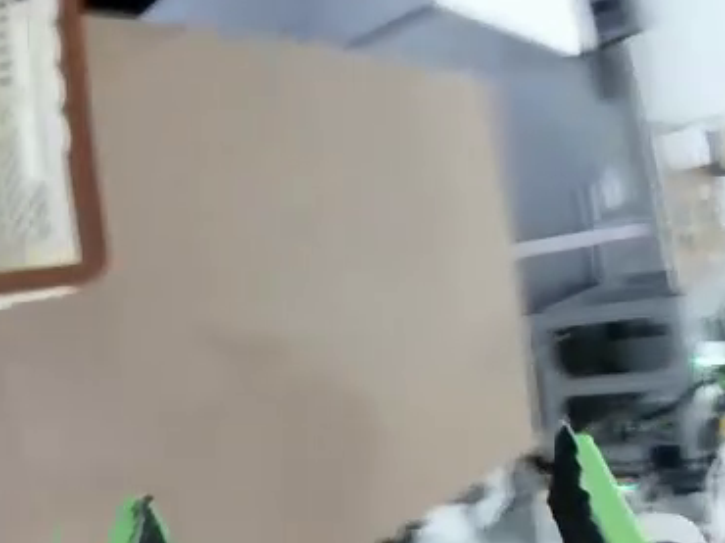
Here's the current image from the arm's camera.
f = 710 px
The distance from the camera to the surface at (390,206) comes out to 88.6 centimetres.
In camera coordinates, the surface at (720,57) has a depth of 367.0 centimetres.
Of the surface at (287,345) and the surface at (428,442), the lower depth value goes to the surface at (287,345).
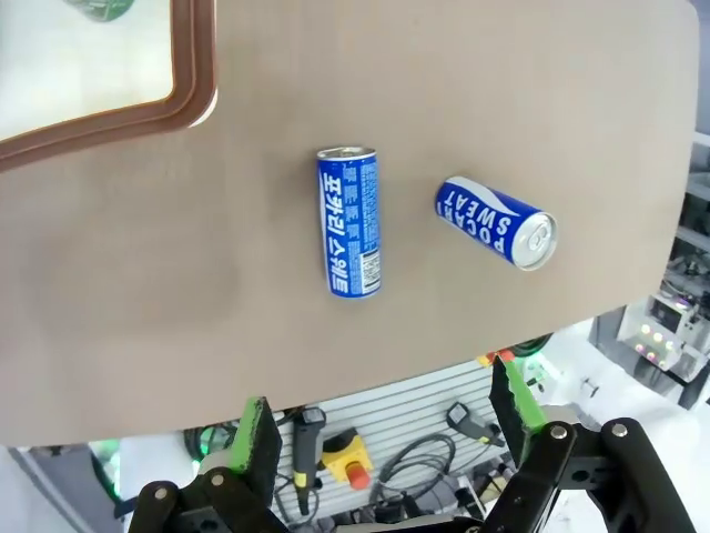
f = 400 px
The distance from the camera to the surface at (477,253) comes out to 46.6 centimetres.
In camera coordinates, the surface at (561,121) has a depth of 42.8 centimetres.
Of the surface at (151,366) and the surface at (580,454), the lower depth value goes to the surface at (580,454).
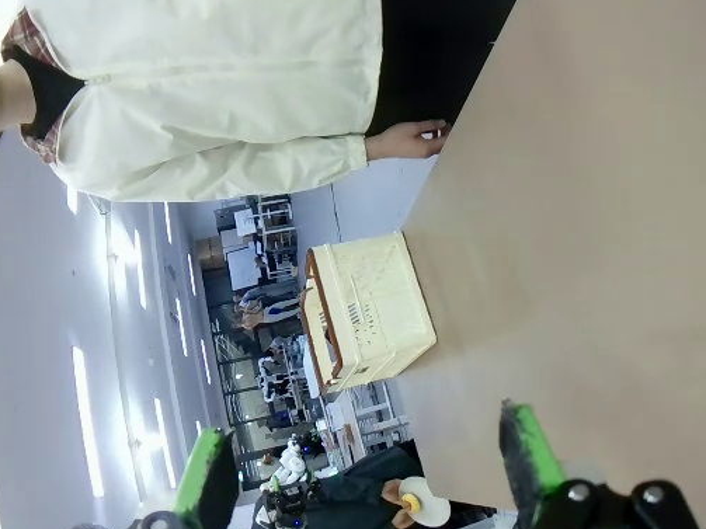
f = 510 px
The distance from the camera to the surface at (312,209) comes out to 507.4 centimetres.
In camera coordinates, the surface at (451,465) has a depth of 102.6 centimetres.
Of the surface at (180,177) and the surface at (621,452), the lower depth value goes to the surface at (621,452).
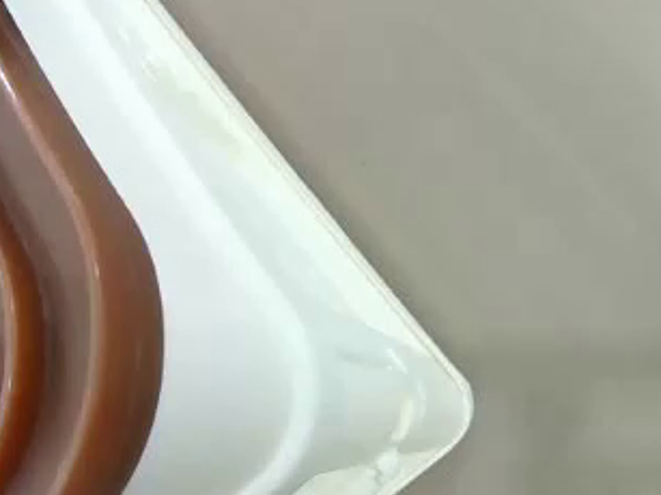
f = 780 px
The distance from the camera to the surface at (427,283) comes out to 25.6 centimetres.
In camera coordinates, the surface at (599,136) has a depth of 24.9 centimetres.
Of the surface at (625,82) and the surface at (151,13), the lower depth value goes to the surface at (625,82).
